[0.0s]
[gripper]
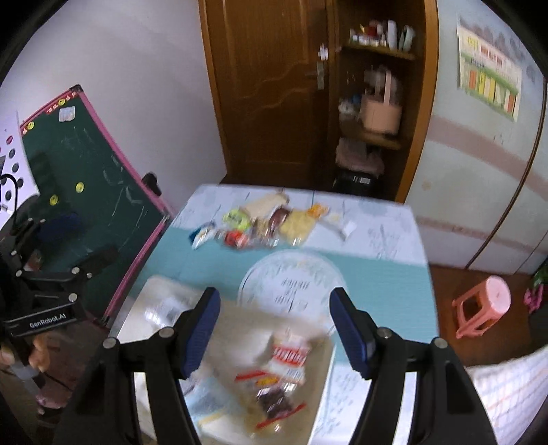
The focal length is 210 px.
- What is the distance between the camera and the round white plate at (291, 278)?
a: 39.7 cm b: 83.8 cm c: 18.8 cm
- a: 39.7 cm
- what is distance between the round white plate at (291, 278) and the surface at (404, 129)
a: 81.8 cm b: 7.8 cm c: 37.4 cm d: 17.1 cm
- a: 81.8 cm
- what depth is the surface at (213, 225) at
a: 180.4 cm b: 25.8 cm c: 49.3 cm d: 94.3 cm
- c: 49.3 cm
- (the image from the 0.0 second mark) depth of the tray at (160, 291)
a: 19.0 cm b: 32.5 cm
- b: 32.5 cm
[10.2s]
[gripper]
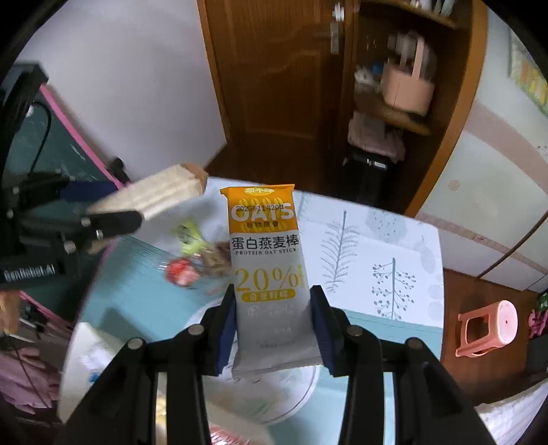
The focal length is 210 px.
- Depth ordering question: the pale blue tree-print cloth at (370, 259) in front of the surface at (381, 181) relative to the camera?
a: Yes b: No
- a: Yes
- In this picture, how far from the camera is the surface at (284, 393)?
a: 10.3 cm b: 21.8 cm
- b: 21.8 cm
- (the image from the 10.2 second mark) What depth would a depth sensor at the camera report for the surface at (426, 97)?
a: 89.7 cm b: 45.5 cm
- b: 45.5 cm
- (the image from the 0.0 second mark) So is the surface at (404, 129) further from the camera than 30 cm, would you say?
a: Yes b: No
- a: Yes
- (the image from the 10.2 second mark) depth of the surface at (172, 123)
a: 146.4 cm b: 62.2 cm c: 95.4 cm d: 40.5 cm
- c: 95.4 cm
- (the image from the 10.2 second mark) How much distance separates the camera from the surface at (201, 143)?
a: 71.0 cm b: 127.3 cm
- b: 127.3 cm
